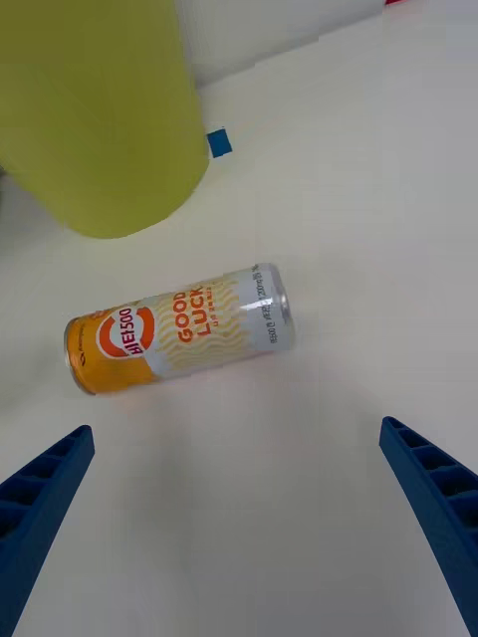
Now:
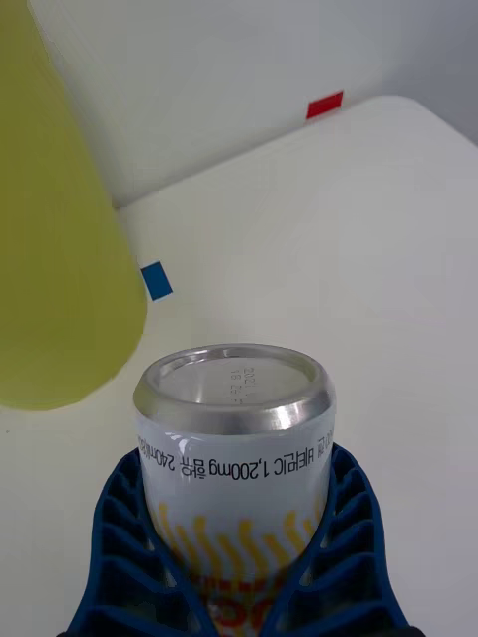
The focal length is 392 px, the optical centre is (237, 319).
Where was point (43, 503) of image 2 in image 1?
[95, 303]
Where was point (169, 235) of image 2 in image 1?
[237, 108]
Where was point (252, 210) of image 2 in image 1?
[318, 85]
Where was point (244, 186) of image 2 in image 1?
[314, 66]
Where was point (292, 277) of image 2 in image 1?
[347, 138]
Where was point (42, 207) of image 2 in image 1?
out of view
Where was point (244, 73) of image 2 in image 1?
out of view
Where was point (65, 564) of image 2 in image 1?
hidden
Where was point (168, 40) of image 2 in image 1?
out of view
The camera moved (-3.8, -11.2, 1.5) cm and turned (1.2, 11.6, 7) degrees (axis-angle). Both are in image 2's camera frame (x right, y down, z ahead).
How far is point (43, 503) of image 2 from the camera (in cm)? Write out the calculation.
Match in image 1: (95, 303)
Lens distortion: small
Without the rotation = (95, 303) rotated by (-1.2, -11.6, -7) degrees = (-4, 334)
Parallax in y = 334 - 503 = -169 px
Pixels from centre = 334 - 319 = 15 px
Depth = (focal length * move down - pixels from centre * move ahead) / parallax = (392 * (-11.2) - 15 * 1.5) / (-169) = (-4390.4 - 22.5) / (-169) = -4412.9 / (-169) = 26.1 cm
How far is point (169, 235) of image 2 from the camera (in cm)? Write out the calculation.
Match in image 1: (237, 108)
Lens distortion: small
Without the rotation = (237, 108) rotated by (-1.2, -11.6, -7) degrees = (131, 119)
Parallax in y = 119 - 235 = -116 px
Pixels from centre = 119 - 319 = -200 px
Depth = (focal length * move down - pixels from centre * move ahead) / parallax = (392 * (-11.2) - (-200) * 1.5) / (-116) = (-4390.4 - (-300)) / (-116) = -4090.4 / (-116) = 35.3 cm
